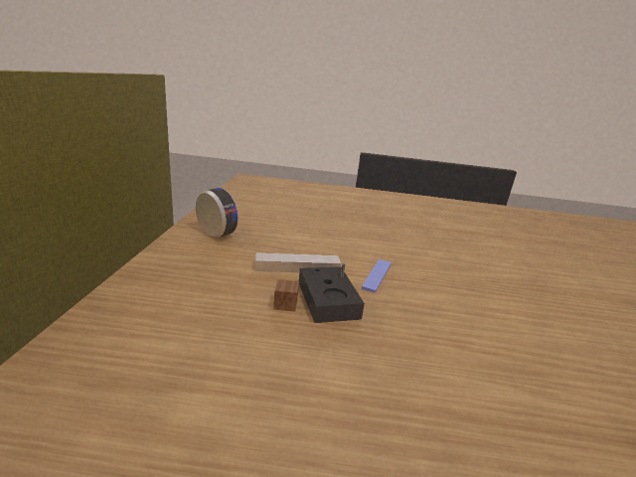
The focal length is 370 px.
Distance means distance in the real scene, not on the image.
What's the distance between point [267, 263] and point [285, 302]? 10.4 cm
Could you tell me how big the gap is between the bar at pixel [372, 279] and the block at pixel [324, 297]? 2.6 cm
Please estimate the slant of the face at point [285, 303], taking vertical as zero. 0°
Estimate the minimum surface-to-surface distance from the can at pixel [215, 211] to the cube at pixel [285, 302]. 18.3 cm
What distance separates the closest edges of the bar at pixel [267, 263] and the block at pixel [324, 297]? 2.3 cm
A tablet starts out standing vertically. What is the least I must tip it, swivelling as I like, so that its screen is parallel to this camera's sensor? 24°
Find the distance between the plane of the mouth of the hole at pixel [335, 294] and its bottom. 0.5 cm
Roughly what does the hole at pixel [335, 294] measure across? 3.2 cm
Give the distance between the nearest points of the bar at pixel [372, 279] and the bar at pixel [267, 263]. 4.4 cm
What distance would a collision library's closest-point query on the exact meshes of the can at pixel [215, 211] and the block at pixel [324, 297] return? 17.0 cm
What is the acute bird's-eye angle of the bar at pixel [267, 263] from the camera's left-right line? 7°
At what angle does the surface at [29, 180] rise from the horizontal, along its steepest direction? 90°
